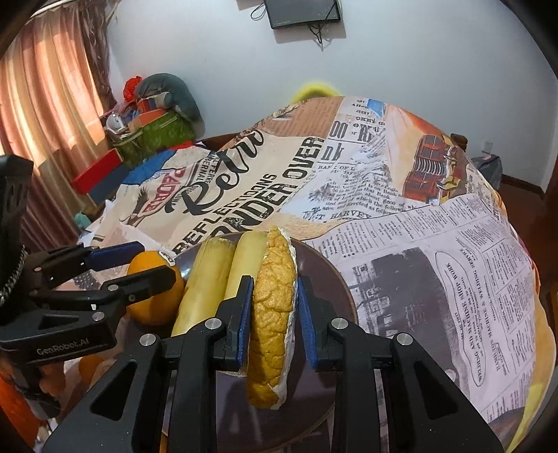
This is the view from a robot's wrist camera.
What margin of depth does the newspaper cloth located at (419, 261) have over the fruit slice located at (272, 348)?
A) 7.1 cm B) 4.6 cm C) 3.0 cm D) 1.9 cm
A
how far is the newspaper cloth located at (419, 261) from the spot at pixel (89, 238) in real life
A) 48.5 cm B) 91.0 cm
B
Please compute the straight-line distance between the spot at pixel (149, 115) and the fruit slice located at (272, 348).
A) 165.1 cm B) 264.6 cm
A
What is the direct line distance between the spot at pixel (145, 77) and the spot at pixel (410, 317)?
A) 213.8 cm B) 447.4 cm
A
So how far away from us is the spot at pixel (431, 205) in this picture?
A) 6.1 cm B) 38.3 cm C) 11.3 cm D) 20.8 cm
D
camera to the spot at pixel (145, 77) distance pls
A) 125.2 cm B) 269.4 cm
A
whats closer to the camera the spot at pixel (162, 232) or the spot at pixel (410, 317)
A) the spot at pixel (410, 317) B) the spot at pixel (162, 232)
A
